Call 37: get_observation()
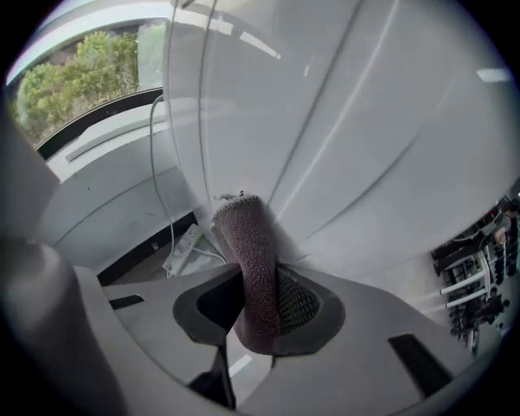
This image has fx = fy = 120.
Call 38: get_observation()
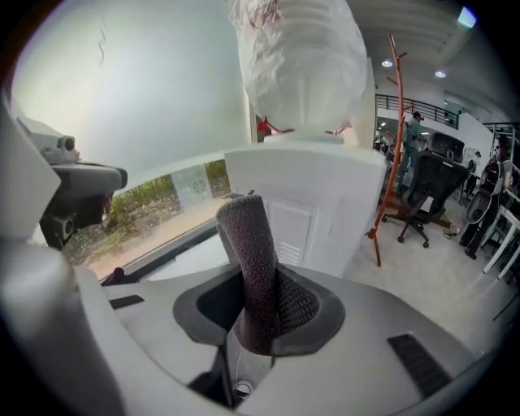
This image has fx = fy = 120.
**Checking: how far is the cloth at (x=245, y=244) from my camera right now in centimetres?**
The camera is 8.9 cm from the cloth at (x=245, y=244).

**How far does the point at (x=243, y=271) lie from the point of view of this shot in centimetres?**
9.0 cm, roughly.

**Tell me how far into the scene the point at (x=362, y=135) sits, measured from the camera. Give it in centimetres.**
Roughly 101.6 cm from the viewpoint.

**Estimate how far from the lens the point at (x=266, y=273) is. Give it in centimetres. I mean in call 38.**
The camera is 9.1 cm from the point at (x=266, y=273).

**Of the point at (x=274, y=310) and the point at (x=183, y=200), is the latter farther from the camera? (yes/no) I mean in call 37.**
Yes

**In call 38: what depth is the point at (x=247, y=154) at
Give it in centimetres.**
Roughly 21.1 cm from the viewpoint.

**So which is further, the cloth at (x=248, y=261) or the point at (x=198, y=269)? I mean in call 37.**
The point at (x=198, y=269) sits farther back.

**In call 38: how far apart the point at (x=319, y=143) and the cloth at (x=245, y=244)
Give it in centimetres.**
Around 20.4 cm.

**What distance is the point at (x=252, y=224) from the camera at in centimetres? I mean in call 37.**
The point at (x=252, y=224) sits about 9.6 cm away.

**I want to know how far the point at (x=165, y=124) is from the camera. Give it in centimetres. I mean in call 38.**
40.3 cm from the camera.

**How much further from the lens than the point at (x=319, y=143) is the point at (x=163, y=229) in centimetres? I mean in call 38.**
Around 40.3 cm, I think.

